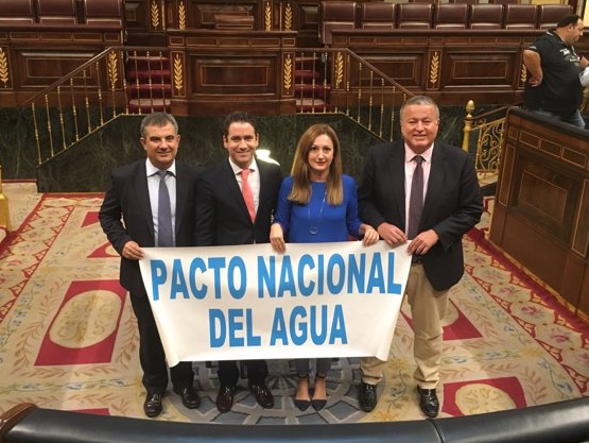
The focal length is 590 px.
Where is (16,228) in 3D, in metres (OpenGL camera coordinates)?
(-2.55, -0.07, -5.35)

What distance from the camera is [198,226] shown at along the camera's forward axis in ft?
8.60

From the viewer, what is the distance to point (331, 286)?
9.00ft

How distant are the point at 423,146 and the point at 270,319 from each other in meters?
1.06

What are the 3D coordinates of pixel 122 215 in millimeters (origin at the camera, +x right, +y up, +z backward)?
(-819, 30, -2786)

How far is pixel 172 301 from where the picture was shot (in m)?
2.68

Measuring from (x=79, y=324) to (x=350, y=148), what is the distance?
4.15m

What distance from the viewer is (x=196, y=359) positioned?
2.73m

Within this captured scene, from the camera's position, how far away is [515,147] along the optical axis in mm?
4662

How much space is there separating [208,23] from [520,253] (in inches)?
236

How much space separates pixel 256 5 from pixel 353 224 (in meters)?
6.93

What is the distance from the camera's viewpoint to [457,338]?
3.63 meters

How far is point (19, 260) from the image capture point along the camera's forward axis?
466 centimetres

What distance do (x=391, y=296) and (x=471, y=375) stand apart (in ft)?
2.85

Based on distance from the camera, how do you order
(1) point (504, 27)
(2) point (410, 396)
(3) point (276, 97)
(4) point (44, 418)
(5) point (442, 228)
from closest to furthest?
1. (4) point (44, 418)
2. (5) point (442, 228)
3. (2) point (410, 396)
4. (3) point (276, 97)
5. (1) point (504, 27)

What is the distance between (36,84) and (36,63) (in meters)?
0.25

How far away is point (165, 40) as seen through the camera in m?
9.03

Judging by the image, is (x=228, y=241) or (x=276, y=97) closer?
(x=228, y=241)

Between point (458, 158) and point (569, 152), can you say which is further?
point (569, 152)

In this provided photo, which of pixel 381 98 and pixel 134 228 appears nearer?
pixel 134 228

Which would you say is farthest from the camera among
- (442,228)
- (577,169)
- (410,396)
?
(577,169)

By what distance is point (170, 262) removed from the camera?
2626 mm

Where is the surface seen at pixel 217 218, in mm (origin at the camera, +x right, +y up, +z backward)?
(-352, 14, -2658)
